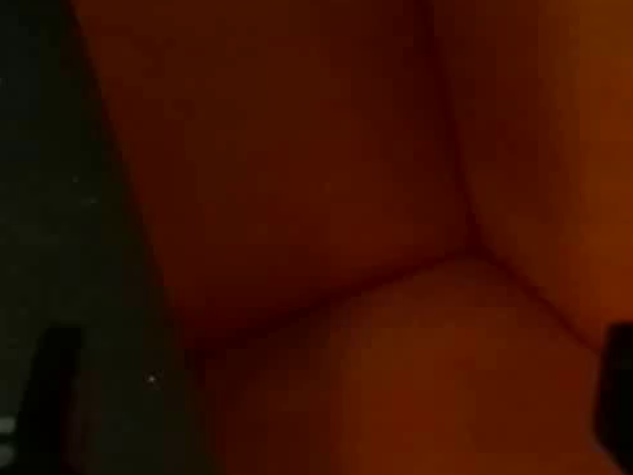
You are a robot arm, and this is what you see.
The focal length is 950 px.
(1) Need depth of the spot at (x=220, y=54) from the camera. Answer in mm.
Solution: I'd say 807 mm.
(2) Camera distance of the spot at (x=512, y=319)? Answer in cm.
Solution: Roughly 89.1 cm.
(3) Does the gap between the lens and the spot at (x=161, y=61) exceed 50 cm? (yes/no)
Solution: Yes.
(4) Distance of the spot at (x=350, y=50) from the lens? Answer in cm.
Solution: It's roughly 84.3 cm from the lens.
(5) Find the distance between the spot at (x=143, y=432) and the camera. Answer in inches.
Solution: 19.0 in or so.
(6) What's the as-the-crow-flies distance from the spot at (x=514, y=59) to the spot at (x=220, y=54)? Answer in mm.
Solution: Estimated: 236 mm.
